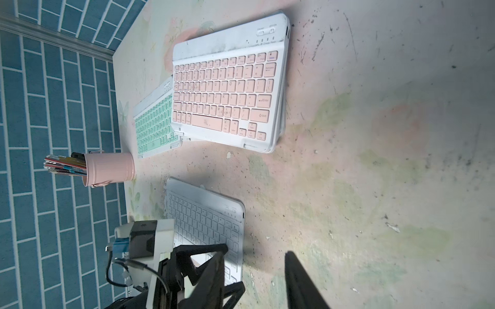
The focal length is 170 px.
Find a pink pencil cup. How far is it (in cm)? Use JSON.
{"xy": [110, 168], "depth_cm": 51.6}
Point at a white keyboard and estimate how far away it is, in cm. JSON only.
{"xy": [227, 85], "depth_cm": 25.7}
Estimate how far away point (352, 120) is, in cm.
18.3
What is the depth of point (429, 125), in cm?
14.9
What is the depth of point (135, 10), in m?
0.52
